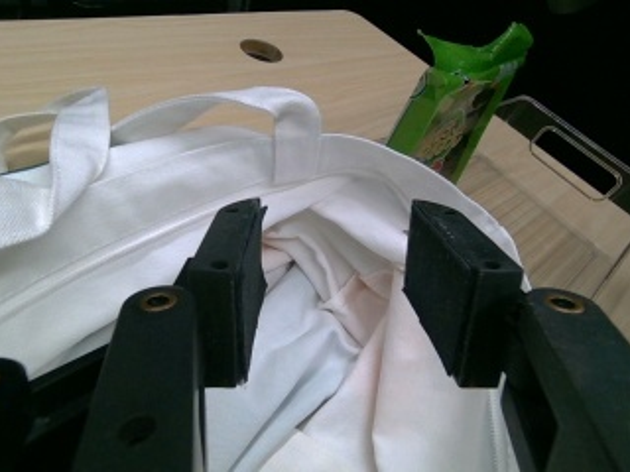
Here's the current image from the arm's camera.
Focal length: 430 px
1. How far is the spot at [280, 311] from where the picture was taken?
Approx. 0.246 m
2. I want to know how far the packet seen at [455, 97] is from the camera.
Approx. 0.247 m
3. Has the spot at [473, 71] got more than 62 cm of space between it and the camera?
No
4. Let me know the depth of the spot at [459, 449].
Approx. 0.202 m
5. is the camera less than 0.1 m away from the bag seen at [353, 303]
No
